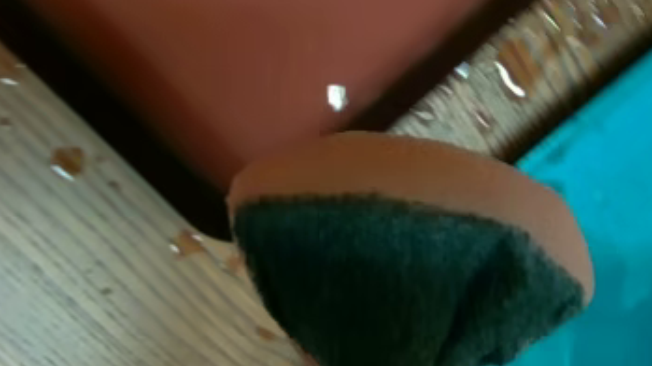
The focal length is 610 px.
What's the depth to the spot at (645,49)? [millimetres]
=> 261 mm from the camera.
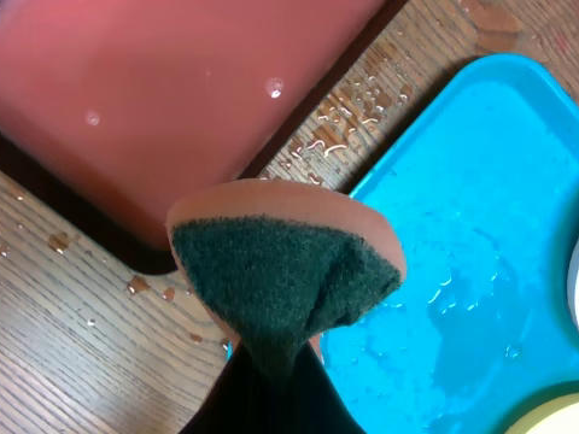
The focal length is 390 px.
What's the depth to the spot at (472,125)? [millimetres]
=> 279 mm from the camera.
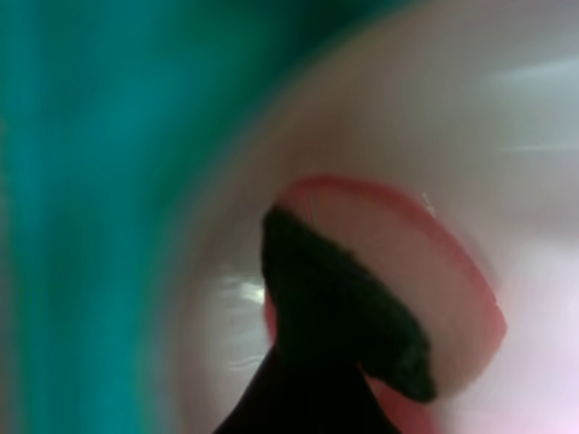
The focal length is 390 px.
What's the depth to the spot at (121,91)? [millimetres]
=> 98 mm from the camera.
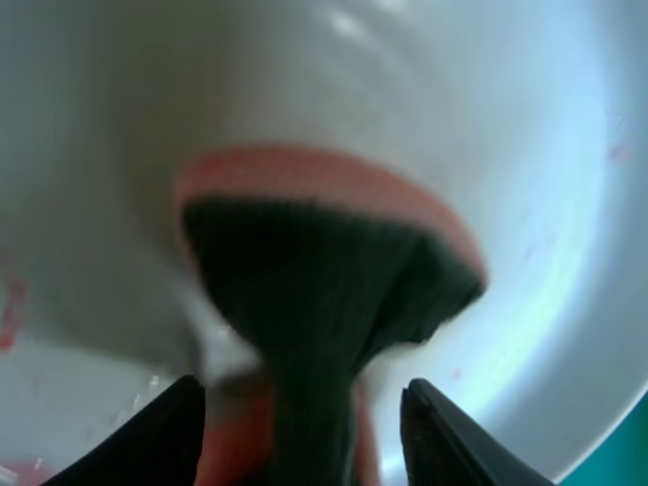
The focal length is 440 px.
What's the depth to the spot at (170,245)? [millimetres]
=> 85 mm from the camera.
